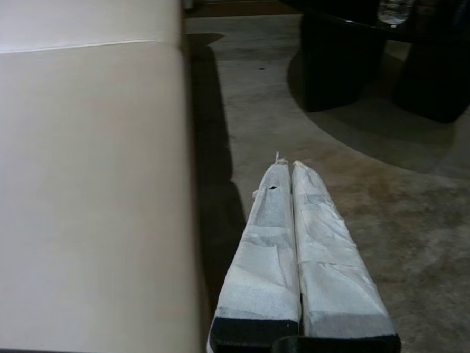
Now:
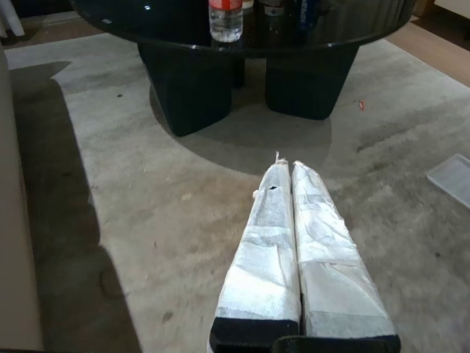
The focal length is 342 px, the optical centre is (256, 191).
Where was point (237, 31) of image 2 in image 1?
[404, 16]
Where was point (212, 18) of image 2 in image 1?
[384, 2]
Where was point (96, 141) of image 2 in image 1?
[237, 101]
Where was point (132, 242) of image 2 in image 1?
[257, 185]
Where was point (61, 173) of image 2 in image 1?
[208, 120]
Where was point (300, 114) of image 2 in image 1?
[426, 113]
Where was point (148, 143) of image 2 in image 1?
[280, 111]
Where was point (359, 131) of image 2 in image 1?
out of view
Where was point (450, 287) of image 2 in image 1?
out of view
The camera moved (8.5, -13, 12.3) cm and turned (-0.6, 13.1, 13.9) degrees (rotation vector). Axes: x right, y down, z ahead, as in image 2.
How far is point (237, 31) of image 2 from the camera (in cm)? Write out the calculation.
Match in image 1: (404, 16)
Lens distortion: small
Without the rotation = (404, 16) rotated by (0.6, -13.1, -13.9) degrees = (276, 1)
Parallax in x = 276 − 237 = 39 px
Pixels from centre = 276 − 256 = 20 px
Depth = (focal length × move right − pixels from centre × move ahead) ÷ parallax = (342 × 8.5 − 20 × 12.3) ÷ 39 = (2907 − 246) ÷ 39 = 2661 ÷ 39 = 68.2 cm
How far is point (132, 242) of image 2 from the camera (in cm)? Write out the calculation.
Match in image 1: (257, 185)
Lens distortion: small
Without the rotation = (257, 185) rotated by (0.6, -13.1, -13.9) degrees = (176, 191)
Parallax in y = 191 − 242 = -51 px
Pixels from centre = 191 − 191 = 0 px
Depth = (focal length × move down − pixels from centre × move ahead) ÷ parallax = (342 × (-13) − 0 × 12.3) ÷ (-51) = (-4446 − 0) ÷ (-51) = -4446 ÷ (-51) = 87.2 cm
